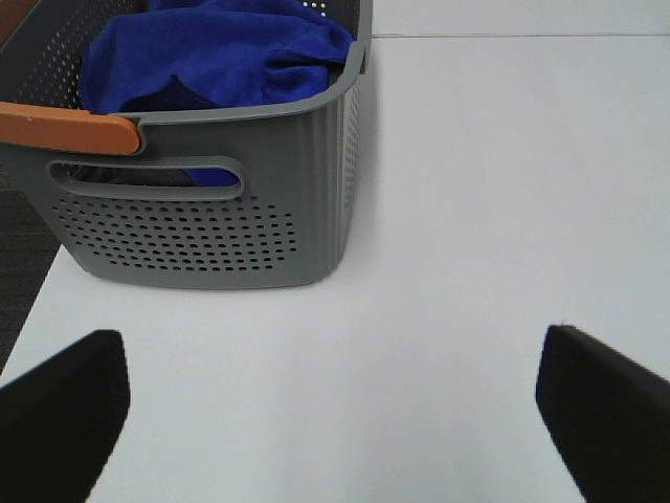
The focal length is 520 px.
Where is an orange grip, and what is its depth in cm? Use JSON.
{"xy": [63, 130], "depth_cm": 28.2}
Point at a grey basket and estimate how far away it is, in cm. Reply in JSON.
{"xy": [210, 224], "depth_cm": 35.5}
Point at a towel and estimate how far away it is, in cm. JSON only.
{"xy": [221, 53], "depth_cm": 53.2}
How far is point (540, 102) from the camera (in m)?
0.59
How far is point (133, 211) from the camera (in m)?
0.35
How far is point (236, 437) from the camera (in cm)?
35.3
